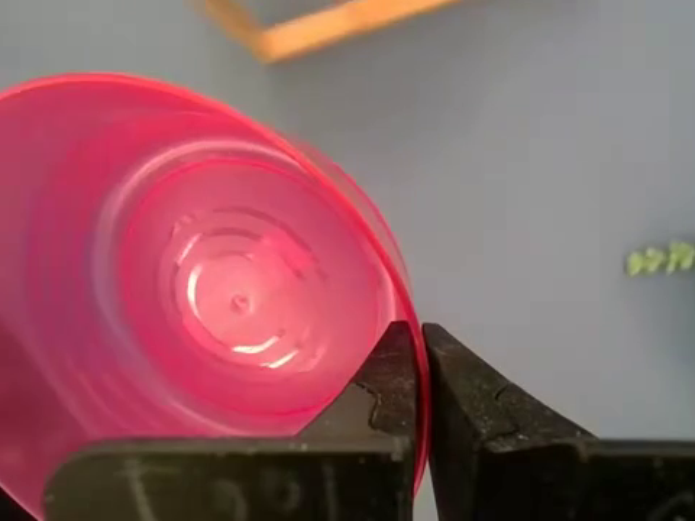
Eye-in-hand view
Q: How far is pixel (675, 128) to pixel (592, 55), in millimeters?
A: 74
Q: I need to know: is pixel (264, 261) nearer the camera than pixel (592, 55) is?
A: Yep
Q: how far away is pixel (377, 158) from the camera in this shot
In millimeters, please.
A: 344
Q: what depth is pixel (248, 397) at
In millimeters, please.
A: 145
